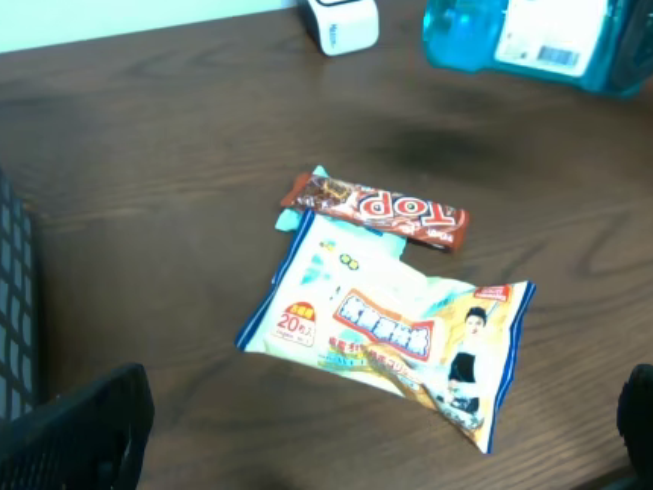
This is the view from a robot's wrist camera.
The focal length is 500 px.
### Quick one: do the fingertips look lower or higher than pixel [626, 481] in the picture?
Higher.

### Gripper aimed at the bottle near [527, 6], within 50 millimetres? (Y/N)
N.

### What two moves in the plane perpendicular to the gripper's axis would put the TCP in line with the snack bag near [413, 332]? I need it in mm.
26 millimetres to the right and 187 millimetres down.

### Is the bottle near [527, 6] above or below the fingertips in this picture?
Above.

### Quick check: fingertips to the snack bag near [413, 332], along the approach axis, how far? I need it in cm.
24.7 centimetres.

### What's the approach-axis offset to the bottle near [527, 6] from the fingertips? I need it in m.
0.217 metres.

